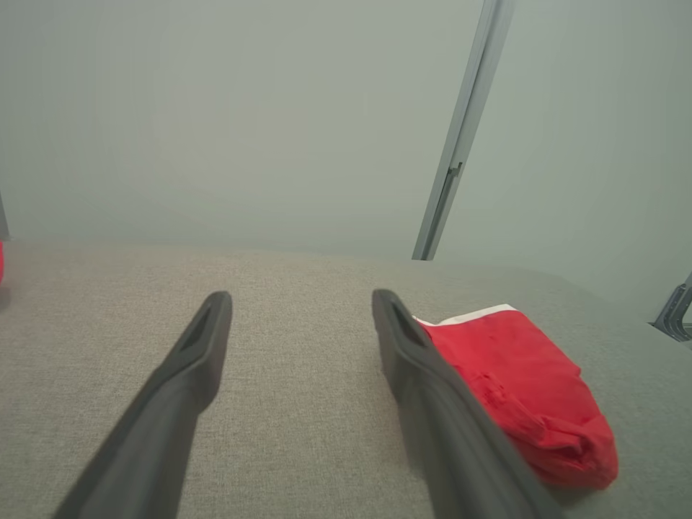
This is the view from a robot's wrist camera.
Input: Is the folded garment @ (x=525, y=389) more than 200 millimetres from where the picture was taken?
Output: yes
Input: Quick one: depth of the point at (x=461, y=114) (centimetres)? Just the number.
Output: 84.5
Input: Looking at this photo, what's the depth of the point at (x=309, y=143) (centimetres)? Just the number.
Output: 77.5
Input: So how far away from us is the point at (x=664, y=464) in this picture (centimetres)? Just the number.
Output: 30.0
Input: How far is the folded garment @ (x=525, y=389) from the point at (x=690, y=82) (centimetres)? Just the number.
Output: 115.5
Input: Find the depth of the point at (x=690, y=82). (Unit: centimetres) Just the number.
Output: 94.9
